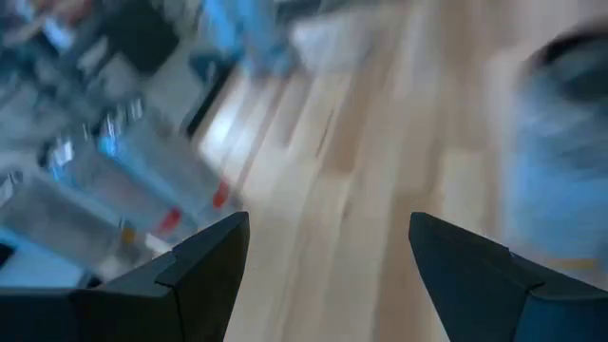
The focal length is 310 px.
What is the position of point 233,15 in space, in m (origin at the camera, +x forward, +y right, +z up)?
(0.442, -0.105, 0.228)

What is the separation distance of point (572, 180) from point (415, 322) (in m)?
0.15

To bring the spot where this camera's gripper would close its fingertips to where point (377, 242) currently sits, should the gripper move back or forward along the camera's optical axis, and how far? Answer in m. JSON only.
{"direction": "forward", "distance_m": 0.158}

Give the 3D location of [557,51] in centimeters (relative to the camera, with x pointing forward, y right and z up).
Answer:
(12.3, 10.2, 4.9)

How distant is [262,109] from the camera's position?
0.46 m

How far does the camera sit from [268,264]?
29.7cm

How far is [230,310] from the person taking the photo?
0.293 ft

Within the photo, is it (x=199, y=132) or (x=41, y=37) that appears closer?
(x=199, y=132)

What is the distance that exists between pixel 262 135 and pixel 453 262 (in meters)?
0.36

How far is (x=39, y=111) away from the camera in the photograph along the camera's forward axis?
2.97 m

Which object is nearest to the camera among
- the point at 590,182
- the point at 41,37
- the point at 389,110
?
the point at 590,182

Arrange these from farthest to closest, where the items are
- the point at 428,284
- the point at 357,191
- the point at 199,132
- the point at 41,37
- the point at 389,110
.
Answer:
the point at 41,37, the point at 199,132, the point at 389,110, the point at 357,191, the point at 428,284

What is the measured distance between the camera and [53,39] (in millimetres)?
2820

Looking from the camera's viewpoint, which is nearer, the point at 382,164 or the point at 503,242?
the point at 503,242

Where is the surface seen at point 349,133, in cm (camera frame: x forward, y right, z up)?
(36.0, 5.0, 4.6)

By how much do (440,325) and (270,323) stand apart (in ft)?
0.44

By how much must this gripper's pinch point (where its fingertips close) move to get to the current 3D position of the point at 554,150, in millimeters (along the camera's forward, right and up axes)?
(6, 85, 28)

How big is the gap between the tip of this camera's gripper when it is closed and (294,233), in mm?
201

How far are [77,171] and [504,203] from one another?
1.143 ft

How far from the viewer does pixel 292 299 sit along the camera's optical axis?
26.6cm

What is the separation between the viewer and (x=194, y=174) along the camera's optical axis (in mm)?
288

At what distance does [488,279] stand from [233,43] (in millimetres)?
497

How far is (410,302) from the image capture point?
0.23 m

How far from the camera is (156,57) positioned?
10.632 feet

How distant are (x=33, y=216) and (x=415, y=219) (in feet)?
1.01

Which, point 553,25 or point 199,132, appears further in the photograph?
point 199,132

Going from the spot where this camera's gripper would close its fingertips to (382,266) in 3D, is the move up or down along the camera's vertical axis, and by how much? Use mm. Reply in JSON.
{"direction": "down", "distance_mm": 58}
